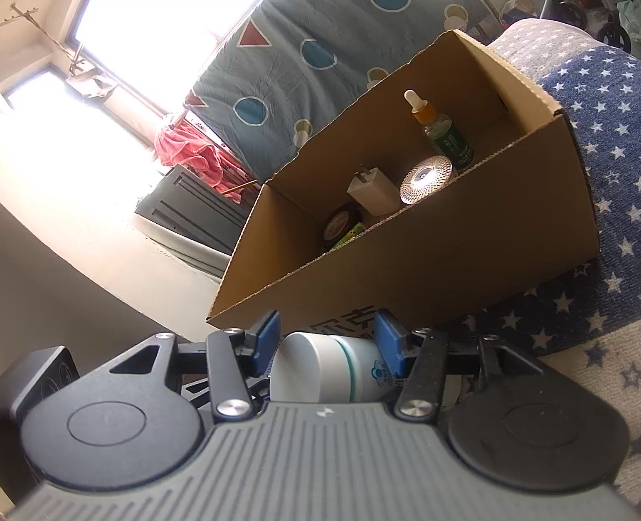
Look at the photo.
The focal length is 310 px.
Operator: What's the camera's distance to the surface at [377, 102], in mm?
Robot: 299 mm.
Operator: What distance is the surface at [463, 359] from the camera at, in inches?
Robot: 3.3 in.
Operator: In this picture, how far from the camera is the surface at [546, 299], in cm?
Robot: 15.9 cm.
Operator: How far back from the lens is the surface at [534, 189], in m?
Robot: 0.115 m.
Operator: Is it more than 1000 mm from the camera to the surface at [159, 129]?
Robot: Yes.
